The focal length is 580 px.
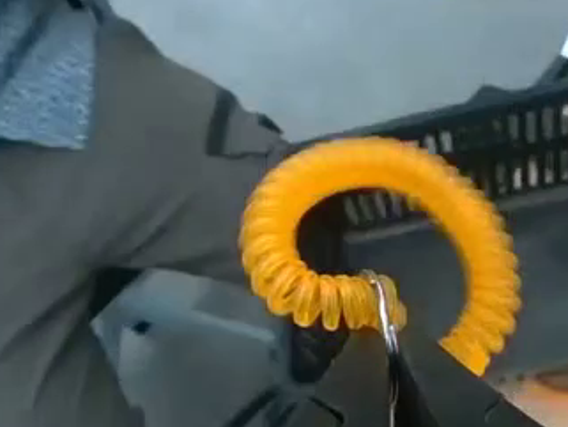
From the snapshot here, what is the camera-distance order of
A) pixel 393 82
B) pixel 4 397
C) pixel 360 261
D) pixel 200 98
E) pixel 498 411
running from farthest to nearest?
pixel 393 82 → pixel 200 98 → pixel 4 397 → pixel 360 261 → pixel 498 411

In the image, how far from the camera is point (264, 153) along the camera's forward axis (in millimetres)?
652

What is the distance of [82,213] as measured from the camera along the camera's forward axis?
0.62 metres

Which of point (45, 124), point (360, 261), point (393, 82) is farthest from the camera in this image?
point (393, 82)

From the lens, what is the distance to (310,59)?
143.8 cm

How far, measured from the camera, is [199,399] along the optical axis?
3.329 ft

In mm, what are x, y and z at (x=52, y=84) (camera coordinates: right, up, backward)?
(-242, 135, -641)

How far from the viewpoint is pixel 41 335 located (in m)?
0.60

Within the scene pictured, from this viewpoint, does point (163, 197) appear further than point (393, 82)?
No

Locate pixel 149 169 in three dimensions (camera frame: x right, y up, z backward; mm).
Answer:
(-141, 46, -635)

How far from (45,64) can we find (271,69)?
0.86 m

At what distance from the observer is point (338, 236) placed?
27.3cm

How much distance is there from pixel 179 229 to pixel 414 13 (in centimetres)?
102.8

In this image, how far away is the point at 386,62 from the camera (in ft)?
4.43

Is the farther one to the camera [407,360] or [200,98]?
[200,98]

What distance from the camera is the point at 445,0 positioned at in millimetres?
1415

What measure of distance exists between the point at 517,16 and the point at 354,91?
41.4 centimetres

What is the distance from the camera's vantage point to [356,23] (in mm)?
1457

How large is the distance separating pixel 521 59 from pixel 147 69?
875 millimetres

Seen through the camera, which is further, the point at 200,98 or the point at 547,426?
the point at 200,98

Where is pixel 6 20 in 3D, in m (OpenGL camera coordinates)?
(-0.277, 0.193, -0.618)

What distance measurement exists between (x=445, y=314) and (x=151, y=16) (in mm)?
1663

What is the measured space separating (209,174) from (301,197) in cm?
53.3
